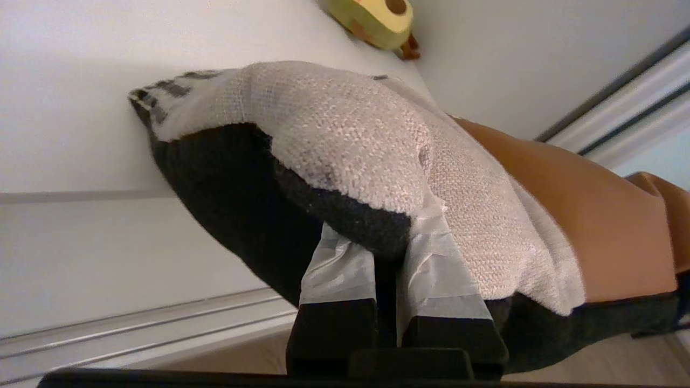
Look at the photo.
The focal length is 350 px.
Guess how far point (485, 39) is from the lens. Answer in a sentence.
Measured from the camera, point (485, 39) is 646 millimetres away.
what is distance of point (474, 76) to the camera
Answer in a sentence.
Point (474, 76) has a depth from the camera of 674 millimetres.
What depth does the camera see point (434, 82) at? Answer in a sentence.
The z-distance from the camera to point (434, 82) is 748 millimetres.
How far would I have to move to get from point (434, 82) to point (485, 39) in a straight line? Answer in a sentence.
Between point (434, 82) and point (485, 39), the distance is 132 millimetres.
